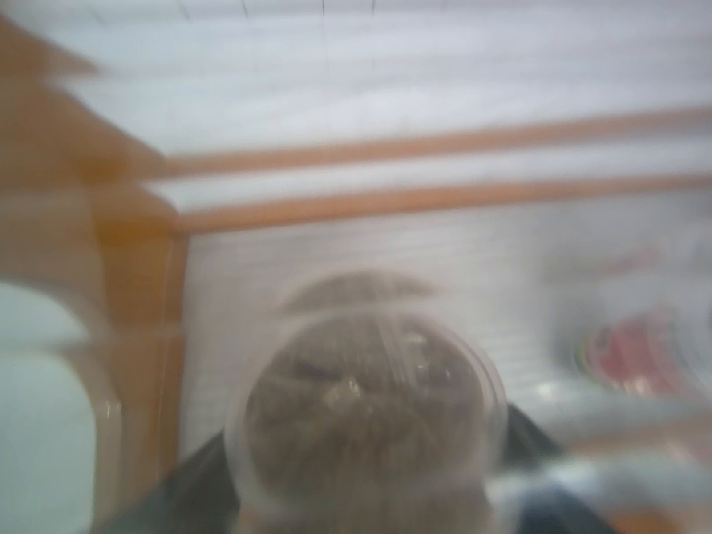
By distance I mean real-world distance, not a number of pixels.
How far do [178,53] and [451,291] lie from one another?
0.253 meters

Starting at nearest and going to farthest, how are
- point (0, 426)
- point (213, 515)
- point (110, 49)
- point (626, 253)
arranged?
1. point (213, 515)
2. point (0, 426)
3. point (626, 253)
4. point (110, 49)

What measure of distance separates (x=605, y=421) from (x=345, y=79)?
0.837 ft

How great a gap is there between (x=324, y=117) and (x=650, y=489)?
0.871 feet

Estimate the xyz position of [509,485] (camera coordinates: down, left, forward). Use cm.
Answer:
(5.2, -3.9, 7.8)

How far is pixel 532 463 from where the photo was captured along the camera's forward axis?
74 millimetres

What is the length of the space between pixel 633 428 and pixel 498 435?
0.133 meters

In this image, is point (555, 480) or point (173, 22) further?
point (173, 22)

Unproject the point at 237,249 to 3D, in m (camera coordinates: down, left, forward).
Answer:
(-0.010, 0.070, 0.174)

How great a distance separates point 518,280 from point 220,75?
0.791 ft

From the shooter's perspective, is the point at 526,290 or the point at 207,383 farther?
the point at 526,290

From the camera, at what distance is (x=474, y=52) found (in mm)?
241

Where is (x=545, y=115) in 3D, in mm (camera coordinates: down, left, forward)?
(-104, -138, 223)

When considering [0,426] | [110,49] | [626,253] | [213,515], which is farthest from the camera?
[110,49]

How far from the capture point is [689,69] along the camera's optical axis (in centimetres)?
24.8

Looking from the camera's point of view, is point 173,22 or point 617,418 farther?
point 173,22

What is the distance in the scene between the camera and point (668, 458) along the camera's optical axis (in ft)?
0.514

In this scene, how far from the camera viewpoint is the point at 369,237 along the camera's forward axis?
18.3 centimetres

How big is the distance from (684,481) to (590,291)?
94 millimetres

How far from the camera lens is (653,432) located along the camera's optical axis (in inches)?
6.32

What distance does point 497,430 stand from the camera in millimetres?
86

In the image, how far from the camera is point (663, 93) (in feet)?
0.779

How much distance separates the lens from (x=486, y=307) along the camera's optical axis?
176mm
